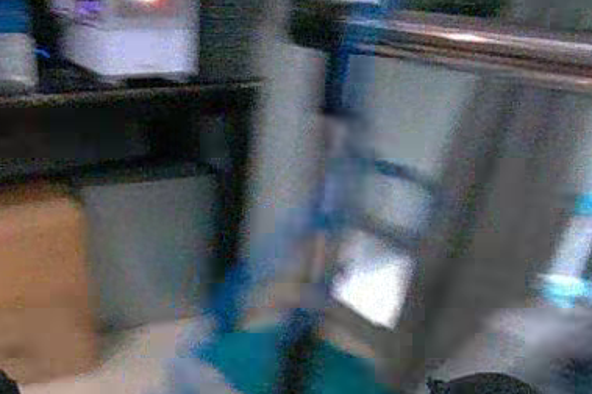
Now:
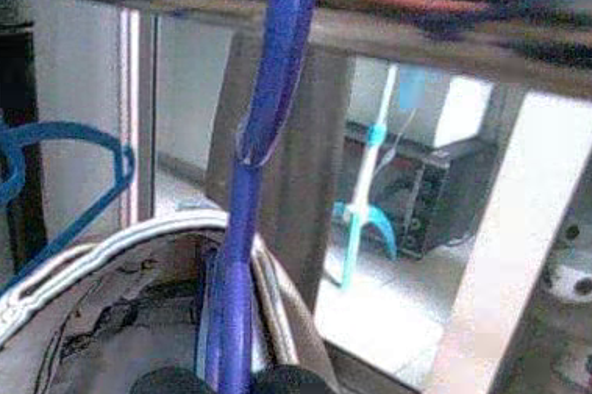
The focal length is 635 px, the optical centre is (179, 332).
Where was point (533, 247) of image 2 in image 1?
out of view
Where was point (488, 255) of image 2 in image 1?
out of view
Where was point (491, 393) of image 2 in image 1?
out of view
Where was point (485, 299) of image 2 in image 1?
out of view
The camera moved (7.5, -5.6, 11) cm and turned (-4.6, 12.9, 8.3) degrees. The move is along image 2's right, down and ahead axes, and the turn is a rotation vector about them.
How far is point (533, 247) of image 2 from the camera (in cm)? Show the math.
In image 1: out of view, so can't triangulate
Depth by eye ≈ 55.3 cm
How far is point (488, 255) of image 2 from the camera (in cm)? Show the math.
In image 1: out of view, so can't triangulate
Depth by eye ≈ 57.9 cm
